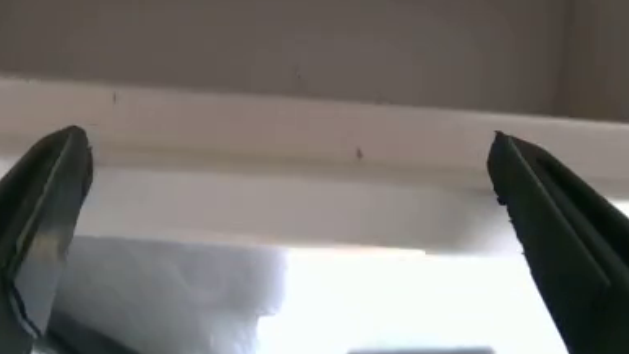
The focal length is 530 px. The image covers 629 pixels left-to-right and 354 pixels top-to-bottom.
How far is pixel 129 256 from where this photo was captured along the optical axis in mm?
652

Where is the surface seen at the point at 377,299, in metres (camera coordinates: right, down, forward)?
(0.077, 0.155, 0.694)

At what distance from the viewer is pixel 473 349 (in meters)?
0.72

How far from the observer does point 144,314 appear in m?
0.67

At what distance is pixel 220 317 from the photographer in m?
0.68

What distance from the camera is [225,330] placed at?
68.8 cm

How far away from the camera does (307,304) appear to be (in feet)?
2.25

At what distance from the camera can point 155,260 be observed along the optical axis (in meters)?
0.66

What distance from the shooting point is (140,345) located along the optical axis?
2.232ft

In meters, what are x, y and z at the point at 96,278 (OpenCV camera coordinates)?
(-0.275, 0.128, 0.651)

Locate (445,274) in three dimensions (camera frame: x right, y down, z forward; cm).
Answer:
(16.2, 12.2, 69.5)

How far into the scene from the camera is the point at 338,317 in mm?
695
